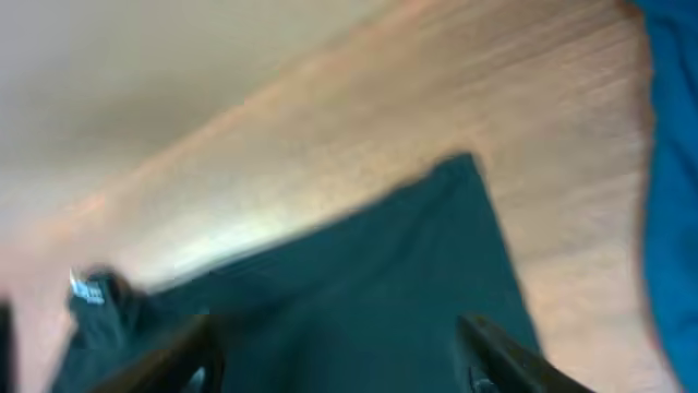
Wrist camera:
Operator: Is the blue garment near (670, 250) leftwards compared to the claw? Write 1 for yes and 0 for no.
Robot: 0
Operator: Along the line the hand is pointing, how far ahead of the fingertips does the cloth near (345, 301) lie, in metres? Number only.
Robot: 0.189
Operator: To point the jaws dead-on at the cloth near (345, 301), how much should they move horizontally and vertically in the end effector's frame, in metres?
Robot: left by 0.002, down by 0.158
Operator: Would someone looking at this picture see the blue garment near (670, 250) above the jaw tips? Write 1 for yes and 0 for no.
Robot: 1
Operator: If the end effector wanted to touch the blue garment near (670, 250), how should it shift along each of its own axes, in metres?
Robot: right by 0.222, down by 0.063, forward by 0.133
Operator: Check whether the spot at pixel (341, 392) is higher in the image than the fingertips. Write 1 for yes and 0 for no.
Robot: 0
